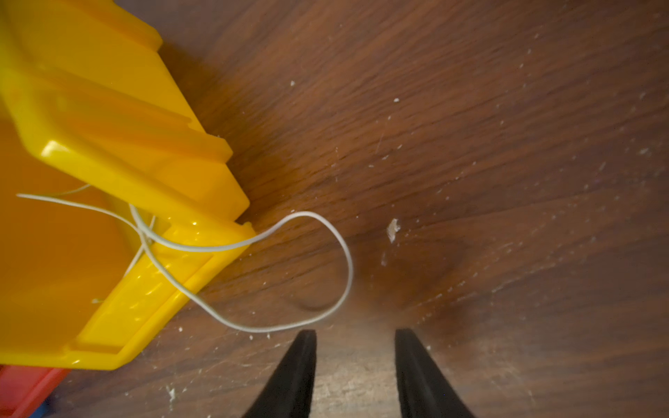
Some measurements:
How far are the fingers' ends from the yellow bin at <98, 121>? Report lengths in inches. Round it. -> Distance is 5 in.
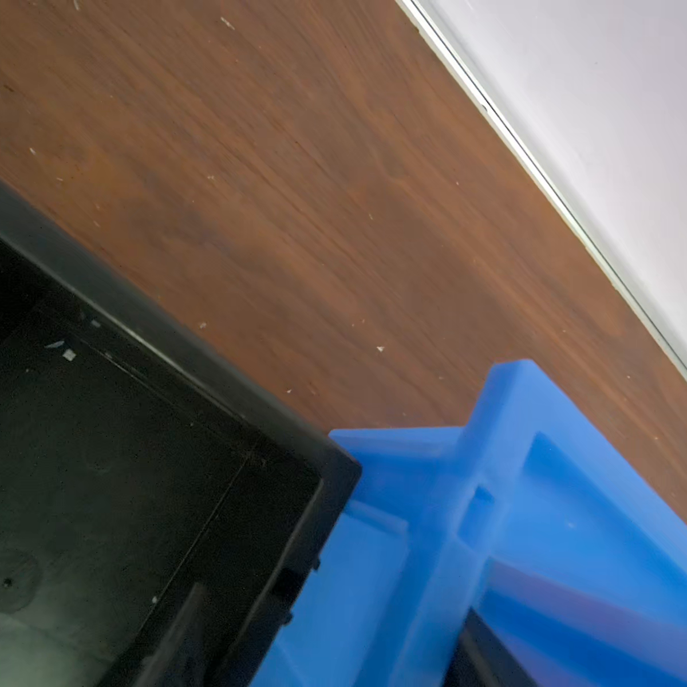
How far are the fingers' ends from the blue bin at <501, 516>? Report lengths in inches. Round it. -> Distance is 2 in.
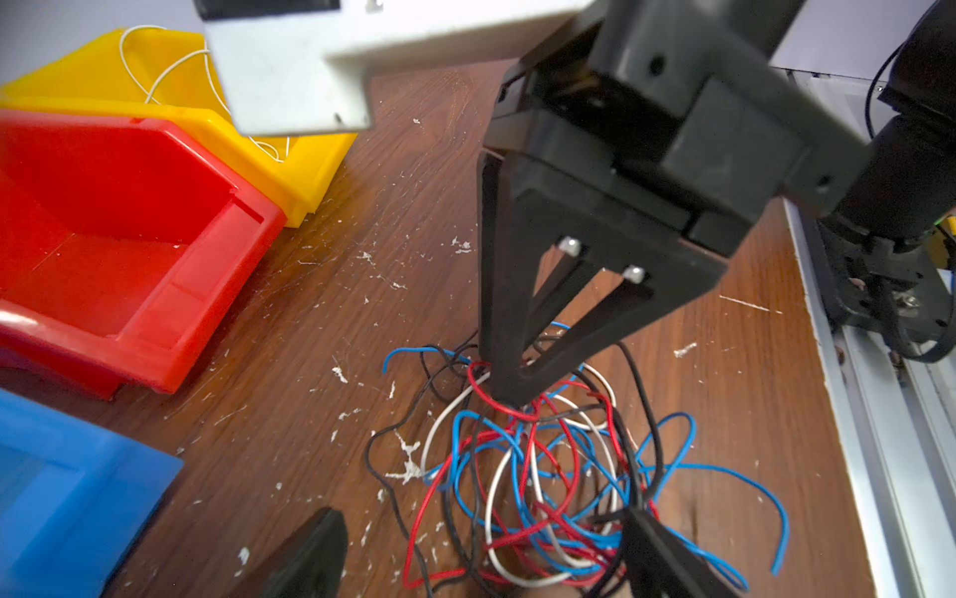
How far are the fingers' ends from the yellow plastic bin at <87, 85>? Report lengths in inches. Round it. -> Distance is 15 in.
